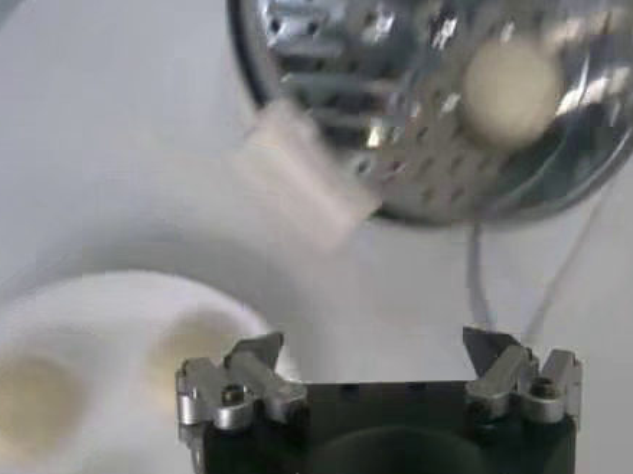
**Question:** Is the spot at (x=479, y=310) or is the spot at (x=593, y=156) the farther one from the camera? Use a full sentence.
**Answer:** Seen from the camera, of the spot at (x=479, y=310) and the spot at (x=593, y=156) the further one is the spot at (x=479, y=310).

**Question:** Less than 760 mm from the camera: is that where the spot at (x=157, y=156) is?
**Answer:** Yes

**Question:** Which is closer to the camera if you compare the spot at (x=245, y=205) and the spot at (x=524, y=115)? Use a full sentence.
**Answer:** The nearer to the camera, of the spot at (x=245, y=205) and the spot at (x=524, y=115), is the spot at (x=524, y=115).

**Question:** Estimate the extra distance from the camera to the spot at (x=630, y=389) compared with the spot at (x=95, y=394). Use mm. Use a full sentence.
**Answer:** Relative to the camera, the spot at (x=630, y=389) is deeper than the spot at (x=95, y=394) by 116 mm.

**Question:** What's the 3D distance the spot at (x=245, y=205) to the spot at (x=95, y=394) in mm? Use a full sentence.
**Answer:** The direct distance between the spot at (x=245, y=205) and the spot at (x=95, y=394) works out to 213 mm.

**Question:** Quick check: how far is the spot at (x=479, y=310) from the spot at (x=524, y=115) in mm? Reply in plain English.
**Answer:** Straight-line distance, the spot at (x=479, y=310) to the spot at (x=524, y=115): 273 mm.

